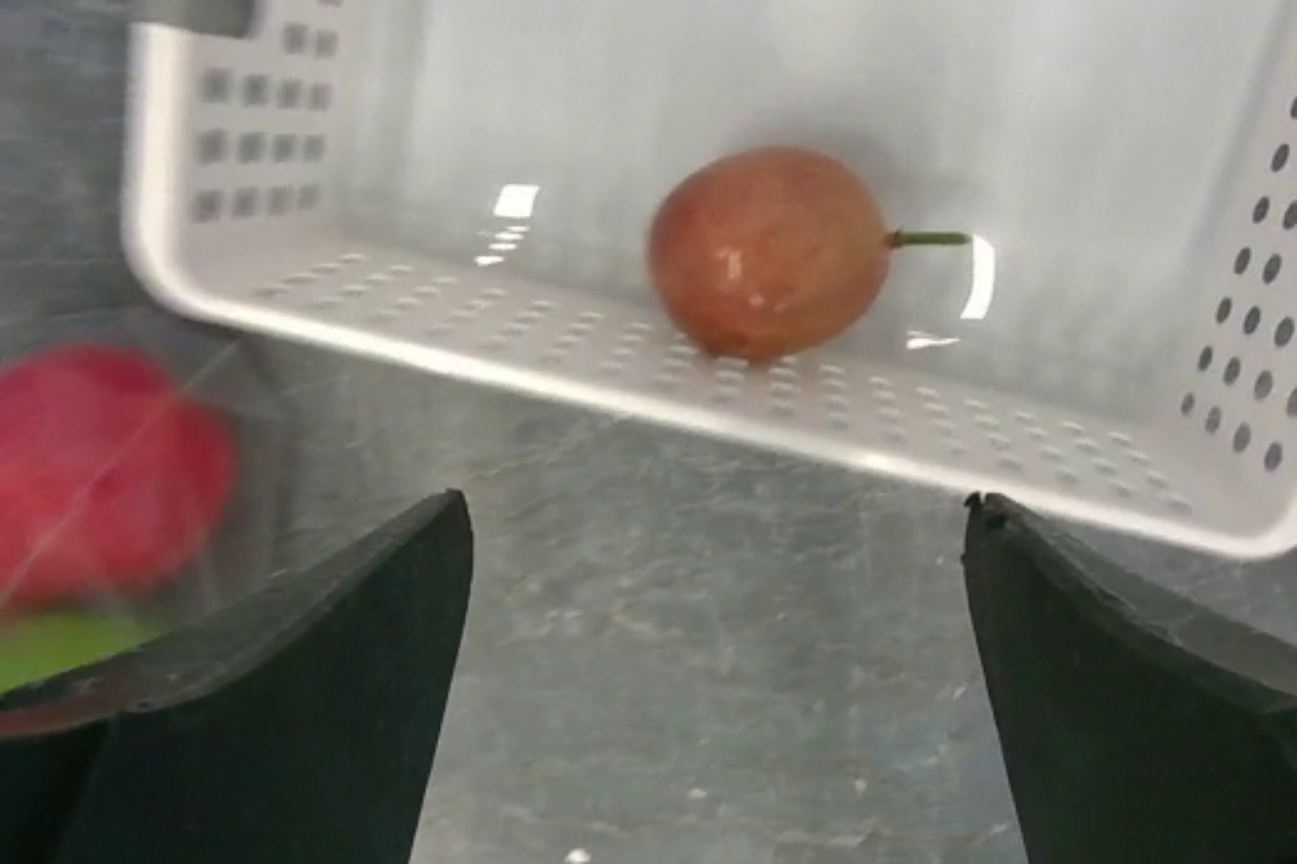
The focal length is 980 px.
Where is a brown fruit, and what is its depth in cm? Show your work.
Pixel: (772, 245)
Edges: (676, 320), (862, 183)
Size in pixels = √((862 - 676)² + (320 - 183)²) = 231 px
True size ≈ 6.1 cm
Distance from the camera = focal length × true size / size in pixels = 980 × 6.1 / 231 = 25.9 cm
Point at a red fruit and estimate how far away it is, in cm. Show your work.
Pixel: (83, 479)
Edges: (83, 347), (83, 593)
Size in pixels = 593 - 347 = 246 px
True size ≈ 7.1 cm
Distance from the camera = focal length × true size / size in pixels = 980 × 7.1 / 246 = 28.3 cm
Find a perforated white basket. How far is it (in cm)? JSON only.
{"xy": [1094, 26], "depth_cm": 28.1}
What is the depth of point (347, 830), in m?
0.100
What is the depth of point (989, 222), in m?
0.297
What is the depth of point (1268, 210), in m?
0.267
